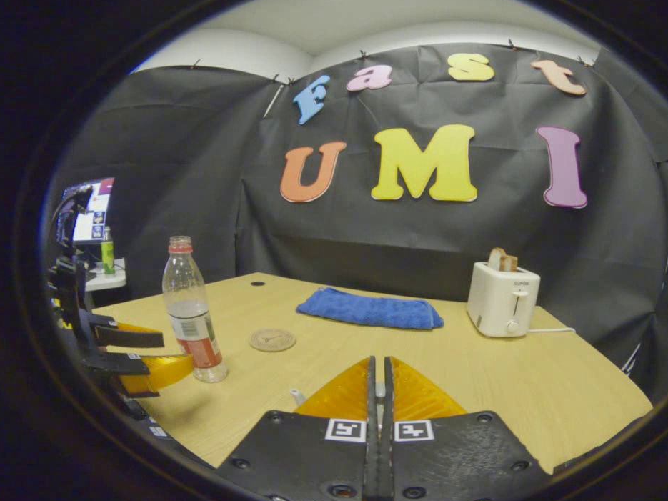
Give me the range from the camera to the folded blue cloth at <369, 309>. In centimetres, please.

53.9

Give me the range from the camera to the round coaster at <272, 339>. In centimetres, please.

40.0

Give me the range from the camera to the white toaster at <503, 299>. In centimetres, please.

35.1

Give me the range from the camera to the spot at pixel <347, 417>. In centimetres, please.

7.2

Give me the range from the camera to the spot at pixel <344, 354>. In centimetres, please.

36.1

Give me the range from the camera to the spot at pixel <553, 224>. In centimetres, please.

41.0

